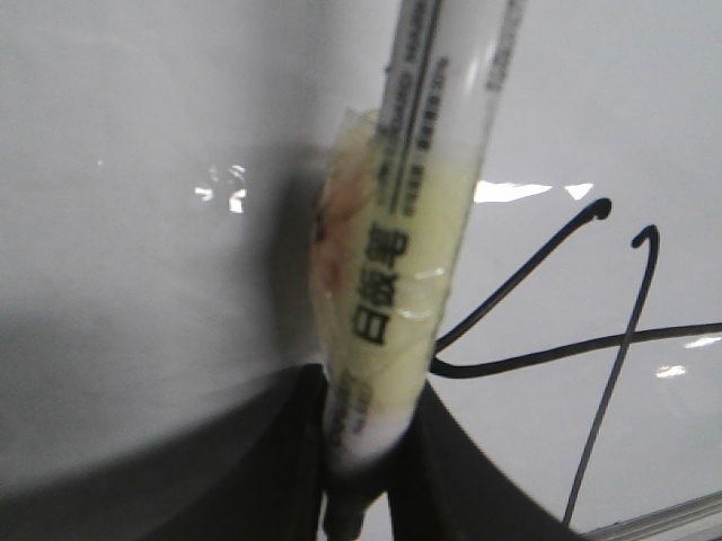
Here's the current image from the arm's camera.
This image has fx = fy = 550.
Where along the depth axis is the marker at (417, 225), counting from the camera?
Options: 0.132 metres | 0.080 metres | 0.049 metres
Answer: 0.080 metres
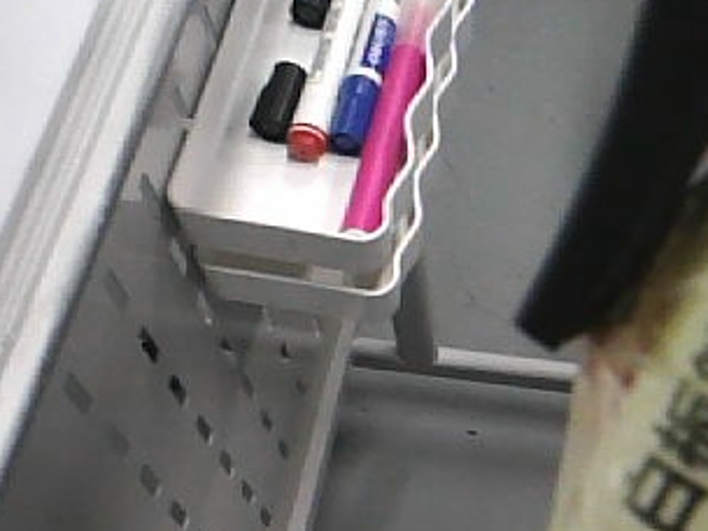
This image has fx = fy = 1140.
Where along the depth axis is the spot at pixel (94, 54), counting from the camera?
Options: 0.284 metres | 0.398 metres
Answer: 0.284 metres
